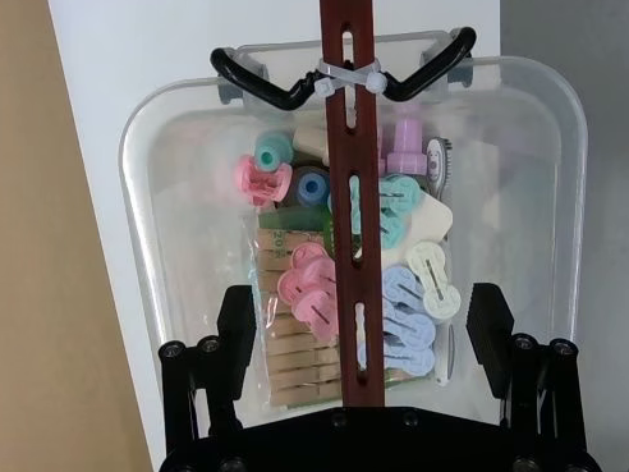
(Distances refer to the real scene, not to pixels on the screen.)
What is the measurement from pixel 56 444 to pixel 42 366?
84 mm

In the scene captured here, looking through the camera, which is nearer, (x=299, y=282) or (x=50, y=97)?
(x=299, y=282)

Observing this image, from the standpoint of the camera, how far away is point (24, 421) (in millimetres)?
471

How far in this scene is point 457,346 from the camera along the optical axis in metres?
0.393

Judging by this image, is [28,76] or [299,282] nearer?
[299,282]

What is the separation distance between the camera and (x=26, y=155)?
1.324 feet

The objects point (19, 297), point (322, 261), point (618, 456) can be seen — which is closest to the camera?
point (322, 261)

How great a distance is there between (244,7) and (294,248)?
0.163m

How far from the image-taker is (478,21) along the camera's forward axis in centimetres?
33.1

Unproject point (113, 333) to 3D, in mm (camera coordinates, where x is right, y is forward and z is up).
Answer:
(-177, 443, -86)

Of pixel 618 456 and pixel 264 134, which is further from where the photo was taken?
pixel 618 456

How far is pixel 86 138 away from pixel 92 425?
27.3 cm

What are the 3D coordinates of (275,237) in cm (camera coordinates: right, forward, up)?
(-2.6, 34.1, -0.1)

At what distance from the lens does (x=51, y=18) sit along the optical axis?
34.5cm

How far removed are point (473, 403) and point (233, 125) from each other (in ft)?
0.965

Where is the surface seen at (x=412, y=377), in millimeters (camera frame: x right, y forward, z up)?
(77, 391, -112)

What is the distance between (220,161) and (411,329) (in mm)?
176

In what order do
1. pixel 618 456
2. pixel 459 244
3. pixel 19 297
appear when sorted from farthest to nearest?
pixel 618 456 → pixel 19 297 → pixel 459 244

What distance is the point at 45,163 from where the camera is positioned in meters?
0.404

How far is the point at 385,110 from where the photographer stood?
0.336m

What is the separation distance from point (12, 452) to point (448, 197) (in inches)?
18.49

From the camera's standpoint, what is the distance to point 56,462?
483 millimetres

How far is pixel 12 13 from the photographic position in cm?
37.8
